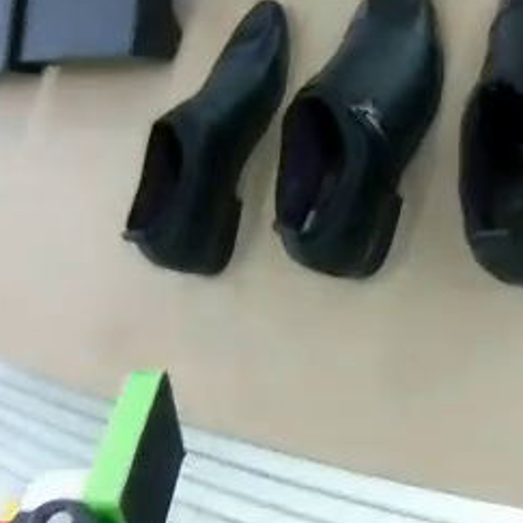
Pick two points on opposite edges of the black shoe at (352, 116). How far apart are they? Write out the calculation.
Real size ~ 10.3 cm
Endpoints: (295, 97), (420, 139)
Apparent size = sqrt((420 - 295)**2 + (139 - 97)**2) = 132 px
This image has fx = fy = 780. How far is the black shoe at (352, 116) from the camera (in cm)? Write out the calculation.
Distance = focal length * real size / apparent size = 780 * 10.3 / 132 = 60.9 cm
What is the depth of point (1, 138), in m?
0.968
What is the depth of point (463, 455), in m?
0.532
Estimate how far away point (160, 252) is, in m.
0.639
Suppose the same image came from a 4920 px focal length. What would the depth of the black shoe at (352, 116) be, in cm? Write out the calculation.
Distance = focal length * real size / apparent size = 4920 * 10.3 / 132 = 383.9 cm
